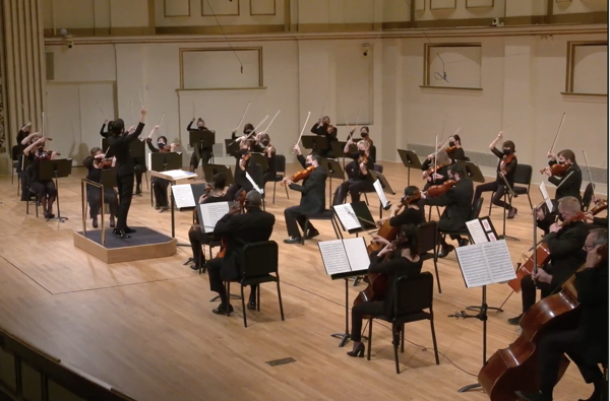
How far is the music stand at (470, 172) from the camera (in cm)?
1182.8
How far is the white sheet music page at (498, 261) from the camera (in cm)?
662.1
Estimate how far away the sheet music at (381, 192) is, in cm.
999.2
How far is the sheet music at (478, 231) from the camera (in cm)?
811.7
